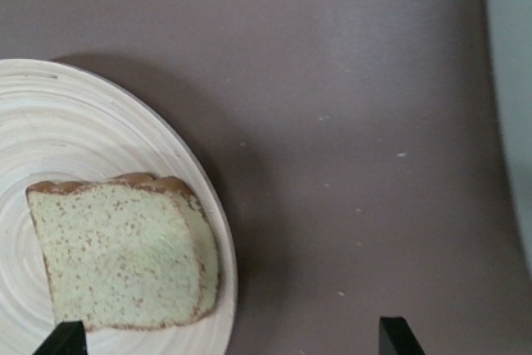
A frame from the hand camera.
<question>Relative to the hand, does the toast fall on the left or right? Reply in plain English.</question>
<answer>Confirmed: left.</answer>
<question>What is the remaining forward travel for the fingers to reach the toast? (Unit: inches) Reply in plain English.</question>
<answer>7.3 inches from the fingertips.</answer>
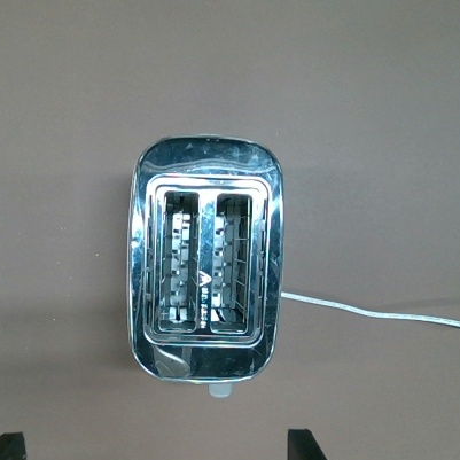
<question>Relative to the hand, does the toaster @ (205, 273) fall on the left or right? Reply in plain English.</question>
<answer>Confirmed: right.</answer>
<question>What is the remaining forward travel for the fingers to reach the toaster @ (205, 273)? (Unit: inches) Reply in plain English.</question>
<answer>11.3 inches from the fingertips.</answer>
